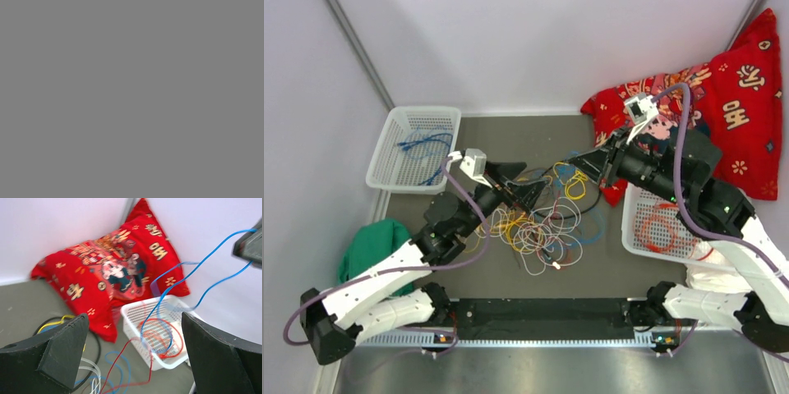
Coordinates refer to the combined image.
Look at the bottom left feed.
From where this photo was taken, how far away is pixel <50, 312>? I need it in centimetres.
55.8
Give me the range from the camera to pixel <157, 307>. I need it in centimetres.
73.2
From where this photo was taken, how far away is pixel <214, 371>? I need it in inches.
3.4
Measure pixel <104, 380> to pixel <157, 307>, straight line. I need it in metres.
0.387
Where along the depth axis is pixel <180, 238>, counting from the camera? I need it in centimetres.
73.2
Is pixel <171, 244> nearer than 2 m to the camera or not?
Yep.
